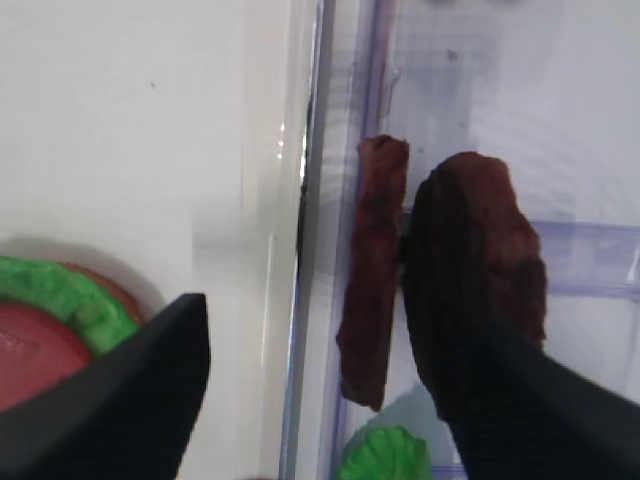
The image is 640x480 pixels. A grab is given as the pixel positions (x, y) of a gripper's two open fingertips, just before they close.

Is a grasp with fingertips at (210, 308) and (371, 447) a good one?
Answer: No

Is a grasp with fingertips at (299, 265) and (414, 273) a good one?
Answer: Yes

